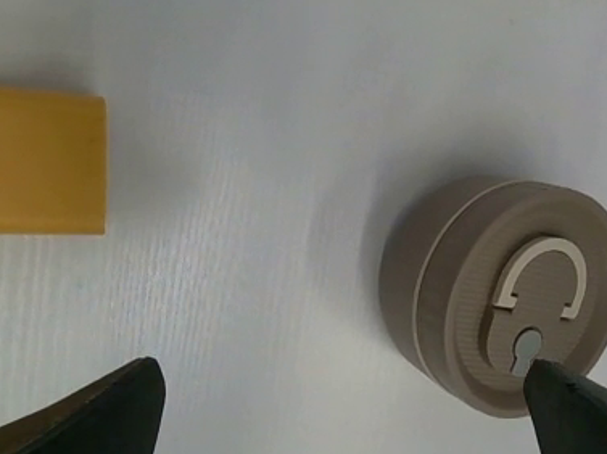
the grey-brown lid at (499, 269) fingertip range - 14.9 cm.
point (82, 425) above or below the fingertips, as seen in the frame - Below.
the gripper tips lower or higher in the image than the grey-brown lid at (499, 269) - Lower.
